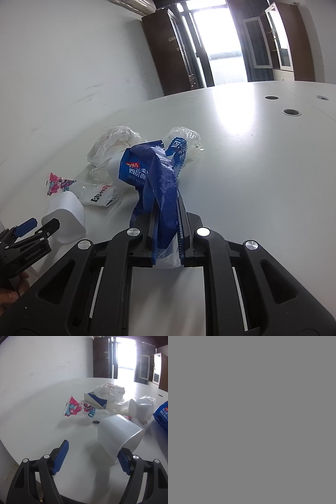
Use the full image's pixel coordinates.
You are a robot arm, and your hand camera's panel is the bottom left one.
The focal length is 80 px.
Identify the one closer to the camera: the white table at pixel 38,416 or the white plastic cup at pixel 120,434.
The white plastic cup is nearer the lens.
is the spot at 43,424 closer than 0.5 m to the camera
Answer yes or no.
Yes.
Relative to the camera, is the spot at 37,384 nearer than the spot at 116,424? Answer yes or no.
No.
